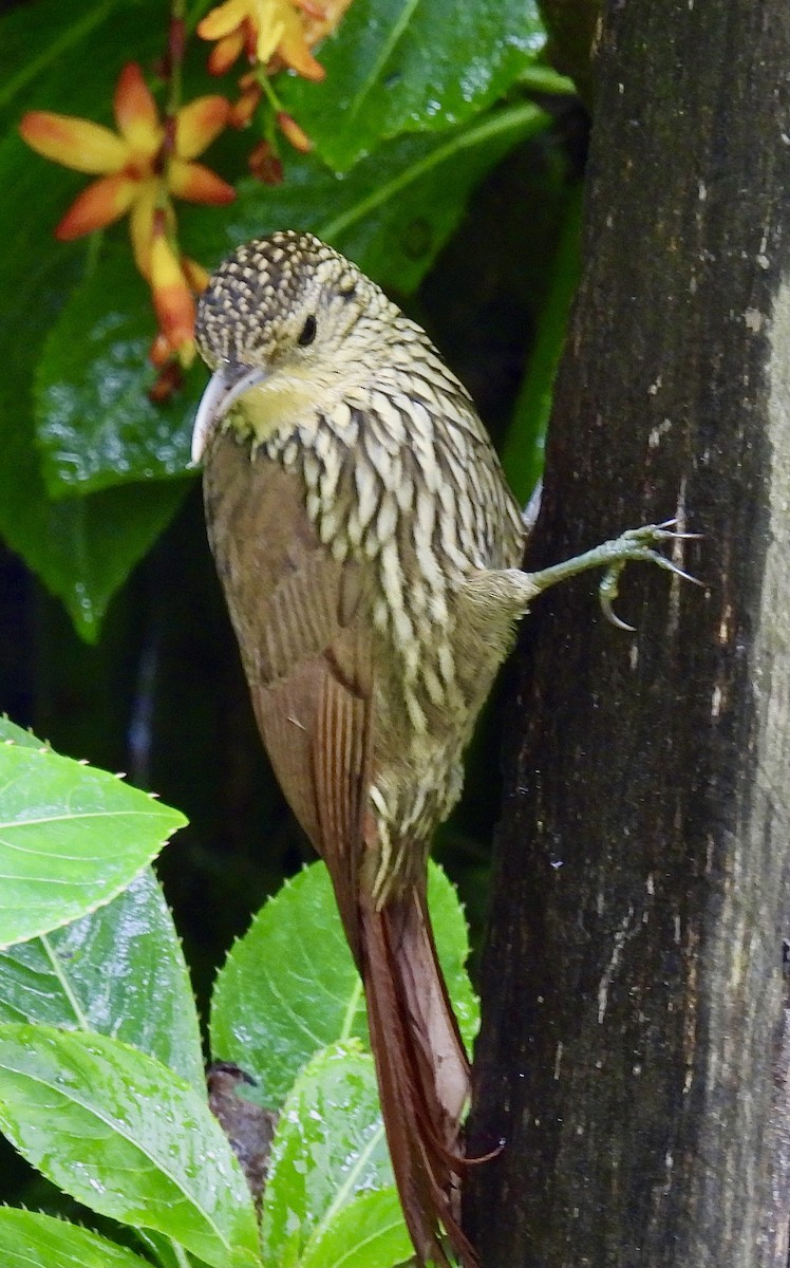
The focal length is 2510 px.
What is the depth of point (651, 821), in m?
0.424
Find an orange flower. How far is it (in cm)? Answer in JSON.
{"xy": [133, 161], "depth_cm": 50.2}
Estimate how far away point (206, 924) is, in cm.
70.2
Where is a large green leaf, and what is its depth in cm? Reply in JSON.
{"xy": [119, 316], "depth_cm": 56.0}
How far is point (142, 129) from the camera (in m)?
0.500
